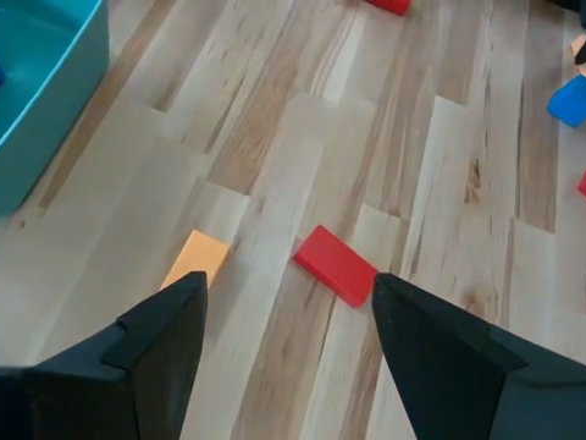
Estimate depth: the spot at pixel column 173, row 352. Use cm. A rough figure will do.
Maybe 7 cm.
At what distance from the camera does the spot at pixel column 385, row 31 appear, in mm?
The camera is 409 mm from the spot at pixel column 385, row 31.
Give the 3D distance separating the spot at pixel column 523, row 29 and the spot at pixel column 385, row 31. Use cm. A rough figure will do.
My estimate is 17 cm.
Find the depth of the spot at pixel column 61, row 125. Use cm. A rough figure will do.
It's roughly 27 cm from the lens.
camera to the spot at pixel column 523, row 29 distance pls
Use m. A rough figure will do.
0.46 m.
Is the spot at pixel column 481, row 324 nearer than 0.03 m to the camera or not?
No.
